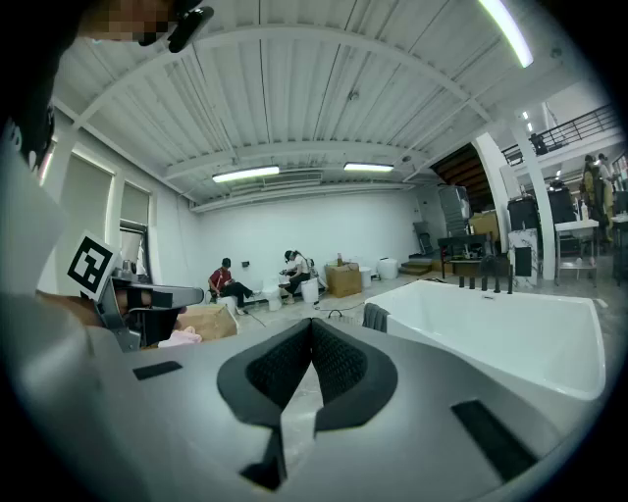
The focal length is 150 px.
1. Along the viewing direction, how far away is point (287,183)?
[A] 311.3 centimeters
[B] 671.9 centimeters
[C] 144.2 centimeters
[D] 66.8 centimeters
A
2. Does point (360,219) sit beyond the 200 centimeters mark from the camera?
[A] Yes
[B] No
A
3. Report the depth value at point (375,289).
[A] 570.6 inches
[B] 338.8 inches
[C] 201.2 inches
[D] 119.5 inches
D
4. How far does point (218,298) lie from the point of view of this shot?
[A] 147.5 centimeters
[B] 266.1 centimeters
B
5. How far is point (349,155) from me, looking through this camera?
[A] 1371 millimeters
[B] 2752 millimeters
B
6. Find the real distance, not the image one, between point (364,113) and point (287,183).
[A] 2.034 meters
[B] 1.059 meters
A
